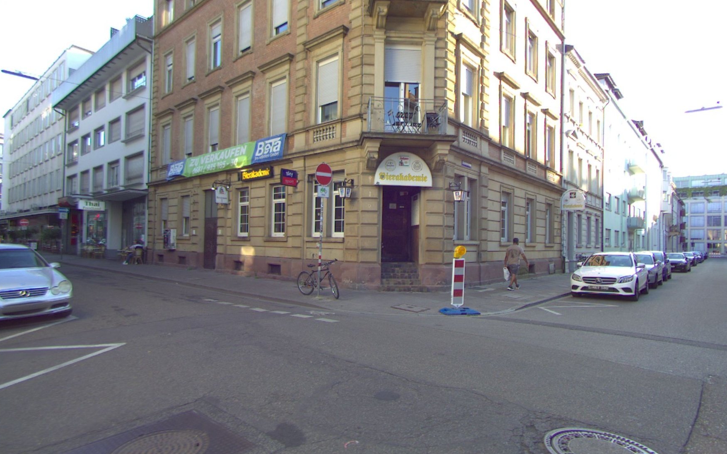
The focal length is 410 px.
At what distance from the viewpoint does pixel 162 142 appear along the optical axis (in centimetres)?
2271

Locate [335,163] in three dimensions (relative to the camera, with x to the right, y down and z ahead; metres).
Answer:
(-0.93, -2.00, 13.44)

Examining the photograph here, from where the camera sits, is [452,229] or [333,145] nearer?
[333,145]

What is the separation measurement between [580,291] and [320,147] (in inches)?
399

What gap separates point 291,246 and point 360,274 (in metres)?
3.35

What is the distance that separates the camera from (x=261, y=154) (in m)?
15.7

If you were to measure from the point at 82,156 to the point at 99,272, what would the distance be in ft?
62.0

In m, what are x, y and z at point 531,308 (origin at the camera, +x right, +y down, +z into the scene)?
(4.22, 1.96, 10.35)

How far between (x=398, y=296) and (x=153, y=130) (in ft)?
61.8

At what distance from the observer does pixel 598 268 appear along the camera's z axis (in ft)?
42.5

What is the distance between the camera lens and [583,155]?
2769 cm

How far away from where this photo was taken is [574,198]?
862 inches

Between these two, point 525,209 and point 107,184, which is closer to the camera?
point 525,209

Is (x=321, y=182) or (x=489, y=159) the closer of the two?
(x=321, y=182)

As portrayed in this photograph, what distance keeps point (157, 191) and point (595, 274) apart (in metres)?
21.3

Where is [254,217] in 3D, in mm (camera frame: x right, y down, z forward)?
(-4432, -350, 16391)

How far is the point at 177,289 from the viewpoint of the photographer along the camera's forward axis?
40.4 ft

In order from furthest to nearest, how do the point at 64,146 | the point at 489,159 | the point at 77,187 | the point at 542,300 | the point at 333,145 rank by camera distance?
the point at 64,146 → the point at 77,187 → the point at 489,159 → the point at 333,145 → the point at 542,300

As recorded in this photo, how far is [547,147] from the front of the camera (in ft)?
72.4

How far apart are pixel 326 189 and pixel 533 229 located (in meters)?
11.3

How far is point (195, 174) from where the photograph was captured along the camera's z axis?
1938cm

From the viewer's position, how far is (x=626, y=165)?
40.2m

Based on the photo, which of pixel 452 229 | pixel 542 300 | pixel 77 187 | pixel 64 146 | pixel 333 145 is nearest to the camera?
pixel 542 300
